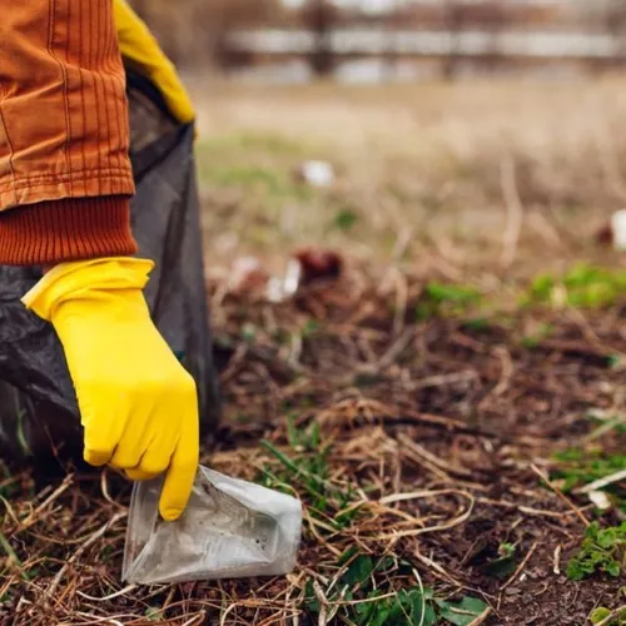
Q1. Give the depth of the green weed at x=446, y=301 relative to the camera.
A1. ~1.775 m

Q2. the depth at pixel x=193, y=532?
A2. ~1.082 m

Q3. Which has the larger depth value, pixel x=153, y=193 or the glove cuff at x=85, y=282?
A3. pixel x=153, y=193

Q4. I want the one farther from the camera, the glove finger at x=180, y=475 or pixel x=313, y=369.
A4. pixel x=313, y=369

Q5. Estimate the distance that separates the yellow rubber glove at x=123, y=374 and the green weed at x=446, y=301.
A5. ~0.817 m

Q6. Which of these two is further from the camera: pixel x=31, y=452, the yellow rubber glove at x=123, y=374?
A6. pixel x=31, y=452

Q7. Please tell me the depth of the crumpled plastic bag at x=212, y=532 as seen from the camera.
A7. ~1.083 m

